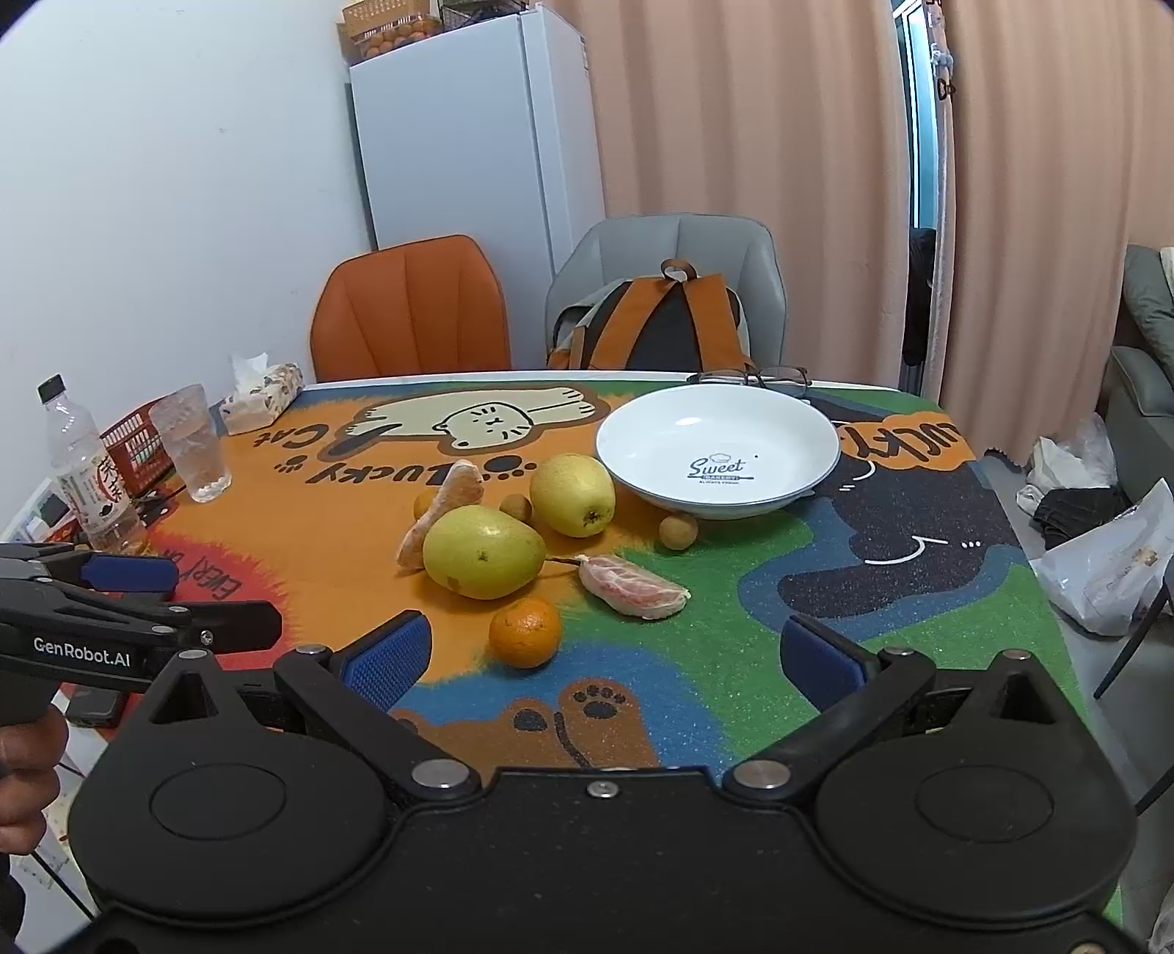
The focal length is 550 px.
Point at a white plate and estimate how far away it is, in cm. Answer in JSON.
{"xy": [715, 452], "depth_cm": 48.5}
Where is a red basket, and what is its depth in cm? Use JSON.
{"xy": [136, 442], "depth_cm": 54.2}
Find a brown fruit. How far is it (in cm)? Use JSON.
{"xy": [679, 528], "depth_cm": 37.7}
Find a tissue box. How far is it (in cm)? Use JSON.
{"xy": [250, 409], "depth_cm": 66.5}
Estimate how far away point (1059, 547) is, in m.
1.070
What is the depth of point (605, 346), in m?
0.896
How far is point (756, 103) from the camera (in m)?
1.241
